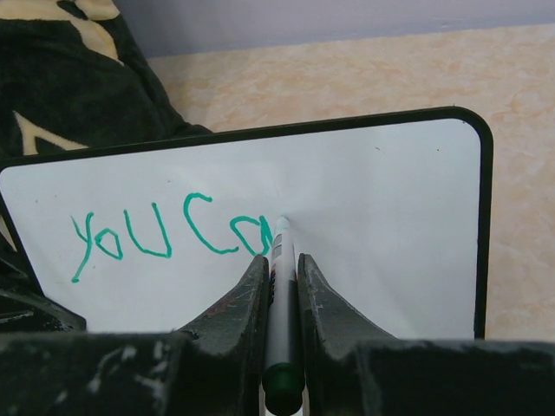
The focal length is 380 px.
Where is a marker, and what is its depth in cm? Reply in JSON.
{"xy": [282, 380], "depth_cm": 8.3}
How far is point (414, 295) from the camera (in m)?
0.22
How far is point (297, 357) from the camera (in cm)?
8.8
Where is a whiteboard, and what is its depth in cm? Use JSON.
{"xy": [141, 220], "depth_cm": 23.1}
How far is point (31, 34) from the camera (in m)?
0.37
